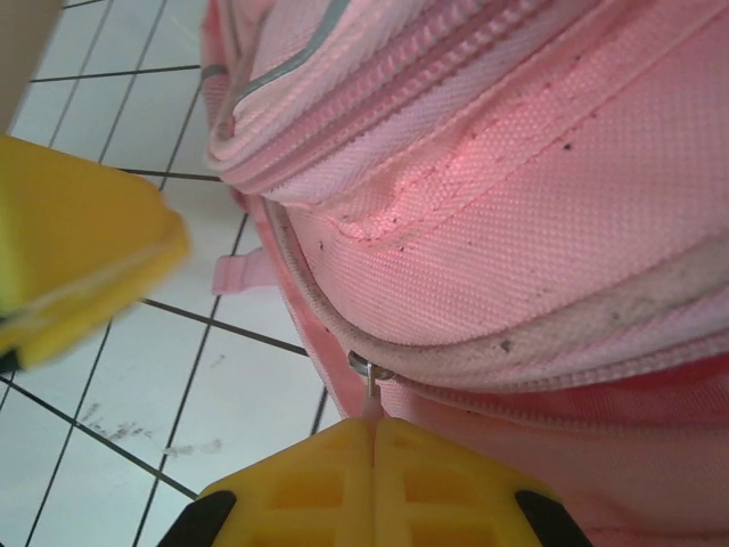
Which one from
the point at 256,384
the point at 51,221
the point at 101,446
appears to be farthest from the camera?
the point at 101,446

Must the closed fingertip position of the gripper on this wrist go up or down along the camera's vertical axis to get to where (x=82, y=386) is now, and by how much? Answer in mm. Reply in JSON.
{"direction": "down", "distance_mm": 47}

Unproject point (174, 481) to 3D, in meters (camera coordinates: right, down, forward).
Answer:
(-0.116, 0.124, 0.273)

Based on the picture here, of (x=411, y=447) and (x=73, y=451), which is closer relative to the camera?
(x=411, y=447)

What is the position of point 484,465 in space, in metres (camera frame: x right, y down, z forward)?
(0.019, 0.029, 0.070)

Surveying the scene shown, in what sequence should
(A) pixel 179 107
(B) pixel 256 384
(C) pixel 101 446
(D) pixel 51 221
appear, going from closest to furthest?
(D) pixel 51 221
(B) pixel 256 384
(C) pixel 101 446
(A) pixel 179 107

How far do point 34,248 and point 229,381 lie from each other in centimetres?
20.8

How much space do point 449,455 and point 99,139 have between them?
464 millimetres

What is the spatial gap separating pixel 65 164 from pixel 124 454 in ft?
0.888

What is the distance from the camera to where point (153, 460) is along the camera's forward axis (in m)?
0.285

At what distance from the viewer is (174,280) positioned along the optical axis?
322 millimetres

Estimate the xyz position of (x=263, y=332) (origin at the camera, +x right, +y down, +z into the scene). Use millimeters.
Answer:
(-61, 33, 275)

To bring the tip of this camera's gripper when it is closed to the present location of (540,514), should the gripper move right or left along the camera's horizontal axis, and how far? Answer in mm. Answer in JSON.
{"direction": "right", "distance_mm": 20}

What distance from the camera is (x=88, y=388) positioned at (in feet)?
1.089

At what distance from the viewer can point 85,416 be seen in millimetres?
325

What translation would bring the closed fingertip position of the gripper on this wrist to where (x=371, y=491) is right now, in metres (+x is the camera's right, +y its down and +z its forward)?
(-0.001, -0.004, -0.030)

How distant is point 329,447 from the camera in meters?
0.078

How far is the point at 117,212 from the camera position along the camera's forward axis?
0.096 m

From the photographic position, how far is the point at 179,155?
0.359 metres

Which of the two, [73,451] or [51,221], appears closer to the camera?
[51,221]

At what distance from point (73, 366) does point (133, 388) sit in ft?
0.248

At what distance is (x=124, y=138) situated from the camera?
0.402 m

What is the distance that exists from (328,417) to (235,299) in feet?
0.339

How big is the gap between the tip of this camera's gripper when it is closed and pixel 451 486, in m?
0.025

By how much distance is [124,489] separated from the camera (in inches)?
11.38

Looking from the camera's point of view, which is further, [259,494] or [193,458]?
[193,458]

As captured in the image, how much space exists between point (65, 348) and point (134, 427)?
0.602 ft
